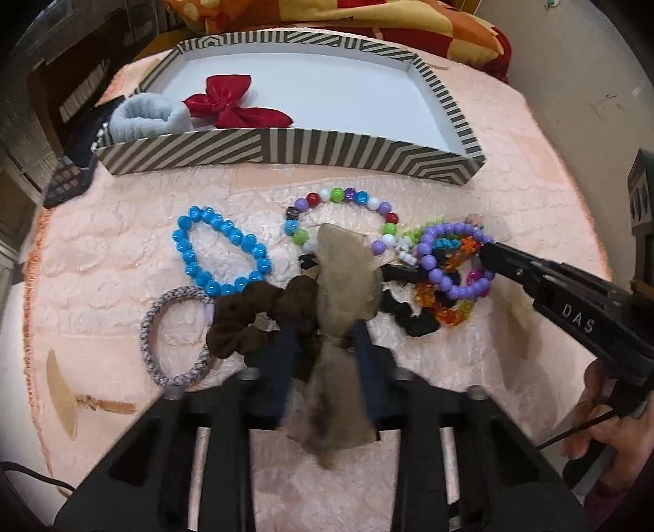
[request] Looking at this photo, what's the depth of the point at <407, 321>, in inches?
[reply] About 5.6 inches.
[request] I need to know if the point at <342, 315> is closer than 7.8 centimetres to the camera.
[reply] no
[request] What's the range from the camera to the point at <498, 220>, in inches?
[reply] The camera is 7.8 inches from the point at <498, 220>.
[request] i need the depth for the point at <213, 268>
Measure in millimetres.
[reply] About 144 millimetres.
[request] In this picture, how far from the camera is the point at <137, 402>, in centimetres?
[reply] Estimated at 10.6 centimetres.
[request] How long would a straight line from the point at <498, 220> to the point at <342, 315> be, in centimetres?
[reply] Around 19.4 centimetres.
